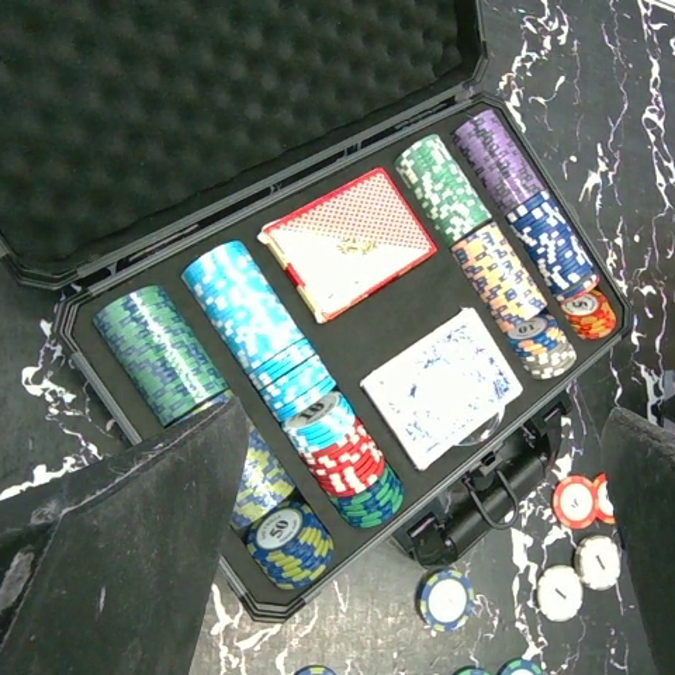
Prompt: lateral offset of the black foam-lined case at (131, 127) from the end effector's fingertips. Answer in a sentence.
Response: Lining my fingers up with the black foam-lined case takes a sideways move of 0.157 m left.

Prompt: From the fingertips, how far forward (along the gripper axis) is the black foam-lined case? Answer in a sentence.
Response: Along where the gripper points, the separation between its tips and the black foam-lined case is 0.213 m.

